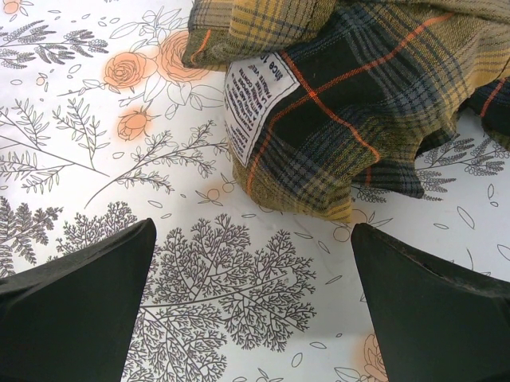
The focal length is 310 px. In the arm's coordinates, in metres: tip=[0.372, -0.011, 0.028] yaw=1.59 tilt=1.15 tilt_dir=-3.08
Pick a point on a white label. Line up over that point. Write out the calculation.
White label: at (251, 99)
Where the gripper would land: (256, 235)
Offset right in the picture ≈ 0.003 m
Offset up in the picture ≈ 0.048 m
Picture right, in the arm's axes = (cos(yaw), sin(yaw)) = (cos(1.59), sin(1.59)) = (-0.019, 1.000)
Picture up, in the arm's axes = (-sin(yaw), cos(yaw)) = (-1.000, -0.019)
Move = offset right × picture right + offset up × picture up = 0.003 × (-0.019, 1.000) + 0.048 × (-1.000, -0.019) = (-0.048, 0.002) m
Goal = tip + move = (0.372, -0.011) + (-0.048, 0.002) = (0.324, -0.009) m
Distance to move = √((-0.048)² + 0.002²) = 0.048 m
Lined up already (within 0.02 m)? 0.048 ≥ 0.02, so no
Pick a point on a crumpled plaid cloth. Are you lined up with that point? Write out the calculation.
Crumpled plaid cloth: at (358, 95)
Where the gripper would land: (256, 235)
Offset right in the picture ≈ 0.044 m
Offset up in the picture ≈ 0.041 m
Picture right, in the arm's axes = (cos(yaw), sin(yaw)) = (cos(1.59), sin(1.59)) = (-0.019, 1.000)
Picture up, in the arm's axes = (-sin(yaw), cos(yaw)) = (-1.000, -0.019)
Move = offset right × picture right + offset up × picture up = 0.044 × (-0.019, 1.000) + 0.041 × (-1.000, -0.019) = (-0.042, 0.043) m
Goal = tip + move = (0.372, -0.011) + (-0.042, 0.043) = (0.330, 0.032) m
Distance to move = √((-0.042)² + 0.043²) = 0.060 m
Lined up (within 0.02 m)? 0.060 ≥ 0.02, so no
